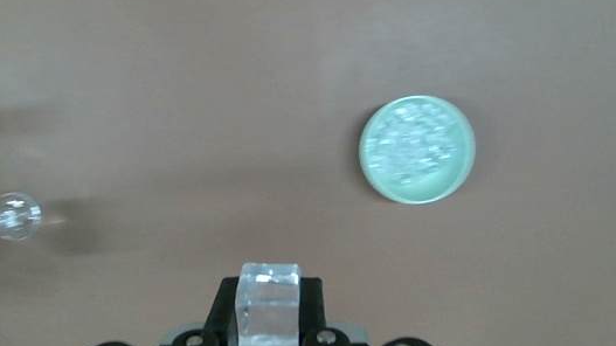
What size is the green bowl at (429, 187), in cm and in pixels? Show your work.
Actual size ≈ 14.3 cm
Edge pixels: (359, 150), (475, 150)
Size in the image = 475 - 359 = 116 px
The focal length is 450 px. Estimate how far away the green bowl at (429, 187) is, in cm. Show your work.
Distance = focal length × actual size / size in the image = 450 × 14.3 / 116 = 55.5 cm
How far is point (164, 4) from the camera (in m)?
0.610
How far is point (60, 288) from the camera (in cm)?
65.5
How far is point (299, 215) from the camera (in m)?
0.626
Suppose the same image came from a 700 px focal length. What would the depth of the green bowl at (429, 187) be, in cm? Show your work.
Distance = focal length × actual size / size in the image = 700 × 14.3 / 116 = 86.3 cm
